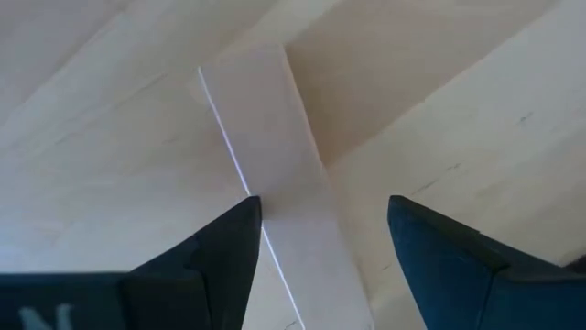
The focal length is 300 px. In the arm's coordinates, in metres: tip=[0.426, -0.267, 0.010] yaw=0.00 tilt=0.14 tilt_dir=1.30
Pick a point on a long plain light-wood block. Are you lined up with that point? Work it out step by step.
Long plain light-wood block: pixel (266, 156)
Going straight down, the gripper lands at: (317, 202)
Gap right in the picture ≈ -0.020 m
Gap up in the picture ≈ 0.020 m
Picture right, in the arm's axes = (cos(yaw), sin(yaw)) = (cos(0.00), sin(0.00)) = (1.000, 0.000)
Picture up, in the arm's axes = (-sin(yaw), cos(yaw)) = (0.000, 1.000)
Move = gap right * picture right + gap up * picture up = -0.020 * (1.000, 0.000) + 0.020 * (0.000, 1.000) = (-0.020, 0.020) m
Goal = tip + move = (0.426, -0.267) + (-0.020, 0.020) = (0.406, -0.247) m
Distance to move = sqrt((-0.020)^2 + 0.020^2) = 0.028 m
Lined up (within 0.02 m)? 0.028 >= 0.02, so no
